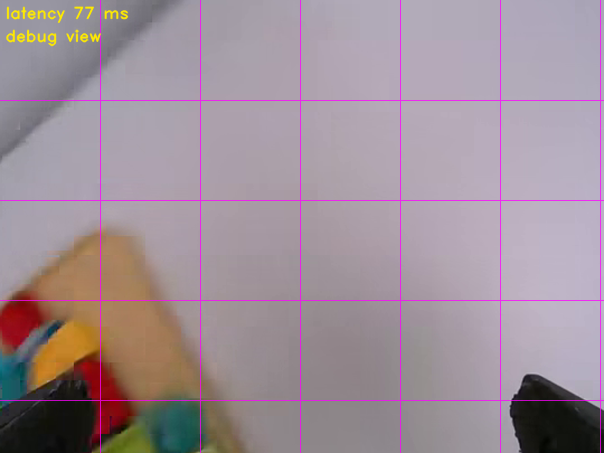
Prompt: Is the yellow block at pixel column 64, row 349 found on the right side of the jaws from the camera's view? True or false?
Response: False.

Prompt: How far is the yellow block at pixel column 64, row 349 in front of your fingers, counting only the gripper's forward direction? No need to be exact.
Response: 20 cm.

